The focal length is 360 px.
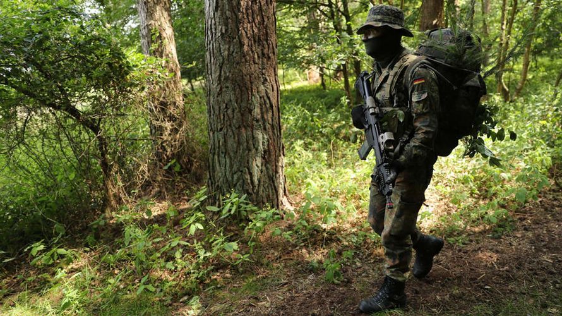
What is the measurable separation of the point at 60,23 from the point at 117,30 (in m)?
0.66

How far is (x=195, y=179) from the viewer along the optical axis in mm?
5969

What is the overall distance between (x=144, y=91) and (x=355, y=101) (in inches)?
248

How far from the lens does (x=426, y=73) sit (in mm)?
2732

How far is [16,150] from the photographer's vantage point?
14.4ft

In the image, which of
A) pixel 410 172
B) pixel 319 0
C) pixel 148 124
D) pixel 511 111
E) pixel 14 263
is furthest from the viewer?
pixel 319 0

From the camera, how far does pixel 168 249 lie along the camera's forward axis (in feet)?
13.6

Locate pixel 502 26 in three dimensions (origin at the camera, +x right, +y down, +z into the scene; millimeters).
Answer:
(5199, -3093, 8539)

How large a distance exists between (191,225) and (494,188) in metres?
3.95

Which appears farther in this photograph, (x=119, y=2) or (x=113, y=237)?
(x=119, y=2)

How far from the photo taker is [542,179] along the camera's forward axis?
4594mm

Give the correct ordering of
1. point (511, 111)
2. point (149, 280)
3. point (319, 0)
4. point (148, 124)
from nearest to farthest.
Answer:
1. point (149, 280)
2. point (148, 124)
3. point (511, 111)
4. point (319, 0)

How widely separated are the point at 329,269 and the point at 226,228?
1.43 meters

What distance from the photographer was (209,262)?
3.92m

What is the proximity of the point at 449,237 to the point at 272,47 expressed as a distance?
10.1 feet

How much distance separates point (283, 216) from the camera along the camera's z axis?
457 cm

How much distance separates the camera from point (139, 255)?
3.80 meters

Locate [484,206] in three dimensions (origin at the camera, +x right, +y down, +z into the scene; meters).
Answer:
(2.61, 0.62, 4.65)

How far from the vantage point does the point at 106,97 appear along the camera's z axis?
4762mm

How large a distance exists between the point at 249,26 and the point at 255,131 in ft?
3.97

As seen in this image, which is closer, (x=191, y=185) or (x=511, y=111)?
(x=191, y=185)

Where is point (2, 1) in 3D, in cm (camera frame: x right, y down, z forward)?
(-330, -185, 430)

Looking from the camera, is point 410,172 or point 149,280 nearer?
point 410,172
